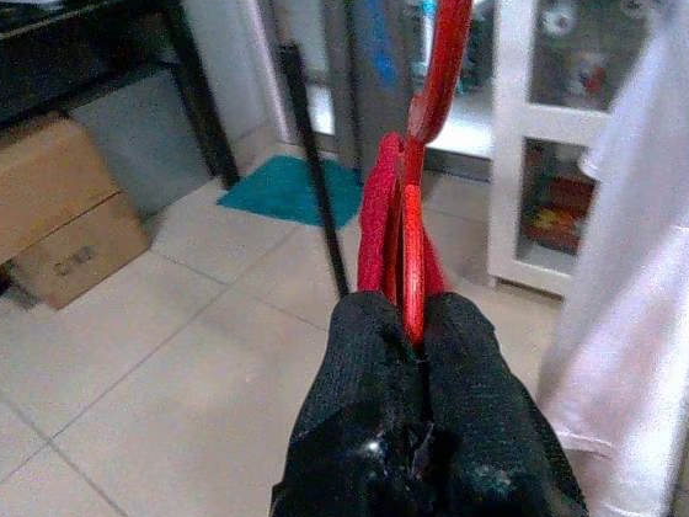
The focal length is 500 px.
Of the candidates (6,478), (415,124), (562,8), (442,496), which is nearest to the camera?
(442,496)

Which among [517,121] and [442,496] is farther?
[517,121]

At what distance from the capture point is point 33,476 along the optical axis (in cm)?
104.0

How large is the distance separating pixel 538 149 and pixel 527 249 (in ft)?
0.80

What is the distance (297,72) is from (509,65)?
18.90 inches

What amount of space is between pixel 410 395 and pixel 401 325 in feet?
0.05

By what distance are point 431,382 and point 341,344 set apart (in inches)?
0.56

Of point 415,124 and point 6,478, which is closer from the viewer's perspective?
point 415,124

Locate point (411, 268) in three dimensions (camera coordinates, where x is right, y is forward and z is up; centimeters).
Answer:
(1.3, 9.3, -0.2)

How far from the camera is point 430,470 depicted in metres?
0.06

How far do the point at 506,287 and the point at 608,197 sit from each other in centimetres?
71.1

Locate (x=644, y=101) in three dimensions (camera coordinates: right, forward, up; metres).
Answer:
(0.269, 0.434, 0.141)

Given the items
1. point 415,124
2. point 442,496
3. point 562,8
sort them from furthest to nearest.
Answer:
point 562,8 > point 415,124 > point 442,496

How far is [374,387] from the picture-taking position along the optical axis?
64mm

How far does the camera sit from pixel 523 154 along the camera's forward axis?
3.050 ft

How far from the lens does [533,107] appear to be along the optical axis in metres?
0.87

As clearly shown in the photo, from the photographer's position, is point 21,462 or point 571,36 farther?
point 21,462

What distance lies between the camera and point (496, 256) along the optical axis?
43.32 inches

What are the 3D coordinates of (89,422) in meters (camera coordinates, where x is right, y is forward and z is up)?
(-0.566, 1.116, -0.365)

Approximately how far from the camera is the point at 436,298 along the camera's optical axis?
90mm

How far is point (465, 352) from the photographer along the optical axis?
73mm

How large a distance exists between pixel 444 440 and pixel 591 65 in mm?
932

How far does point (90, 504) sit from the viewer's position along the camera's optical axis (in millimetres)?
969
